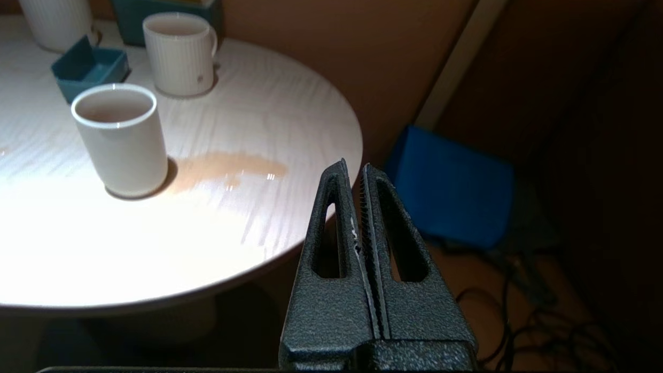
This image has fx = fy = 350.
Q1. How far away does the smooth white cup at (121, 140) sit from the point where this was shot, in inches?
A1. I'd estimate 12.6 in.

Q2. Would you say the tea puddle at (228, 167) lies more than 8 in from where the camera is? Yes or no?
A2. Yes.

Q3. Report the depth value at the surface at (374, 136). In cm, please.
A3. I'd estimate 95.3 cm.

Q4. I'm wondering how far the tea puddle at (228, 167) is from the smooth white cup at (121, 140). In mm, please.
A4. I get 139 mm.

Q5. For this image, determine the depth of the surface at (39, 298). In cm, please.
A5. 28.7 cm, roughly.

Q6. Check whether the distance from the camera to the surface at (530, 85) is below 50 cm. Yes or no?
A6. No.

